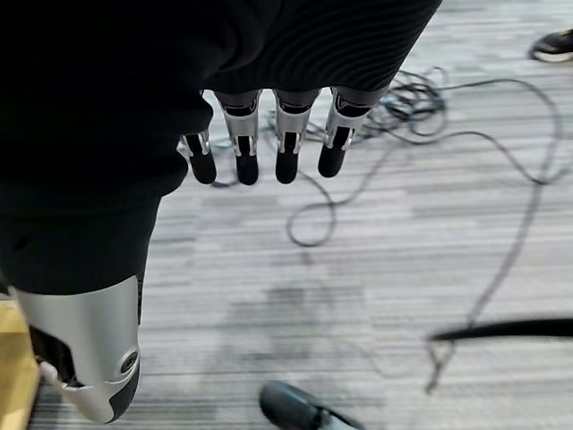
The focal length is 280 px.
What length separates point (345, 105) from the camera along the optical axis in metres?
0.123

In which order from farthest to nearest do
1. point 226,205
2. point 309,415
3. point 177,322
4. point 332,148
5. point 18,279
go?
1. point 226,205
2. point 177,322
3. point 309,415
4. point 332,148
5. point 18,279

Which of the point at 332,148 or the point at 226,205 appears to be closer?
the point at 332,148

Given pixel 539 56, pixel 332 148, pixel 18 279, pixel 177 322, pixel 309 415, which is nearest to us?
pixel 18 279

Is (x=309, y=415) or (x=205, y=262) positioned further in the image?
(x=205, y=262)

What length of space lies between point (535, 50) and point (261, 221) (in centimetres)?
121.6

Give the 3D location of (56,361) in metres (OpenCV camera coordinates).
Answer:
(-0.051, 0.031, 0.066)

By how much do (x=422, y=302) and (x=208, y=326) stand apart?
0.462 metres

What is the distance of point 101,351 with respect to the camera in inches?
2.76

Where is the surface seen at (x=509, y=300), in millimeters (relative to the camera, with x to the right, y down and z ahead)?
(497, 153, 598)

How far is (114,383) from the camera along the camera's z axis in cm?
7.6

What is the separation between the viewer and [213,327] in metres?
0.613

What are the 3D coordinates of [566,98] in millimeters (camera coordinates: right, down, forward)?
(935, -412, 891)

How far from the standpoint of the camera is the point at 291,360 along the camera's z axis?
22.43 inches

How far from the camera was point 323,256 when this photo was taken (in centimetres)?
68.0

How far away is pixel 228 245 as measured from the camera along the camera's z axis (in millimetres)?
712

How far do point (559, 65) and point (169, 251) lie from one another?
144.3 cm

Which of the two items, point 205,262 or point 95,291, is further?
point 205,262

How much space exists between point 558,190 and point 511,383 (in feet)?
1.706

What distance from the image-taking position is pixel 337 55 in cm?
8.3

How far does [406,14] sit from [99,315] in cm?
10.7

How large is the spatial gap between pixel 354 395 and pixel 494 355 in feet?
0.933

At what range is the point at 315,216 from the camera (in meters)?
0.739
